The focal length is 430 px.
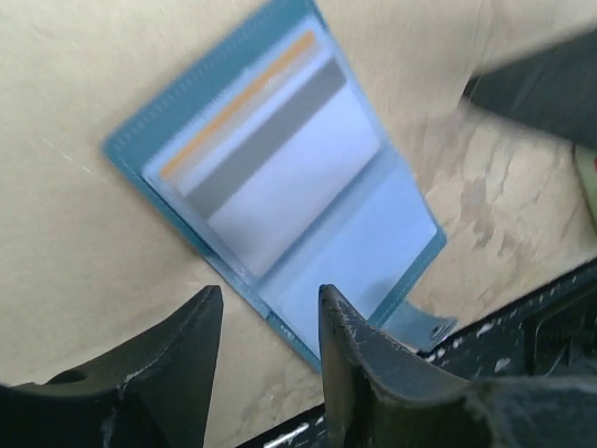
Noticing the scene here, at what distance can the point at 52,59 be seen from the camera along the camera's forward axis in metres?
0.136

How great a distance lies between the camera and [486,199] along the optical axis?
0.890ft

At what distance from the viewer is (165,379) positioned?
76 mm

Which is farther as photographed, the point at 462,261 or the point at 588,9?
the point at 588,9

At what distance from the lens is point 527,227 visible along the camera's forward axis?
303 mm

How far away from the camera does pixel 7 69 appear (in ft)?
0.427

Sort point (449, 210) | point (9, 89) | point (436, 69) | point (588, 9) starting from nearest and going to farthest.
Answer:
1. point (9, 89)
2. point (436, 69)
3. point (449, 210)
4. point (588, 9)

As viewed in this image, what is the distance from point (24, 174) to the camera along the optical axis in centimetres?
13.8

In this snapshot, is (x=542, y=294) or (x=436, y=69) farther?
(x=542, y=294)

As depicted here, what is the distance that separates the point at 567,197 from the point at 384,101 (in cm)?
19.9

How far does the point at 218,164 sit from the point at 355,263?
8.6cm

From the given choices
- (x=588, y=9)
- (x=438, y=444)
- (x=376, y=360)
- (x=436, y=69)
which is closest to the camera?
(x=438, y=444)

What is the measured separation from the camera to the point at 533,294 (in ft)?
1.062

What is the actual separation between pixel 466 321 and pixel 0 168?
267mm

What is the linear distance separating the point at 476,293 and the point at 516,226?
55 mm

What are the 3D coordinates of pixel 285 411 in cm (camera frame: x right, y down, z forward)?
(-0.6, 9.4, 21.6)

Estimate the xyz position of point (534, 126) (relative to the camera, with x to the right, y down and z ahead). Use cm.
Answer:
(6.6, -2.7, 12.1)

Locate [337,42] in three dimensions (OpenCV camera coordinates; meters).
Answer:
(0.017, -0.080, 0.191)

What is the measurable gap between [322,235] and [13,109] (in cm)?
12.6

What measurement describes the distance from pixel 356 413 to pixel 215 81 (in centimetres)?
13.2

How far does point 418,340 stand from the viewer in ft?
0.816

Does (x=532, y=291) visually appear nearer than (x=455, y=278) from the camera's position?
No

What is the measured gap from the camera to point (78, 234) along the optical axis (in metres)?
0.150
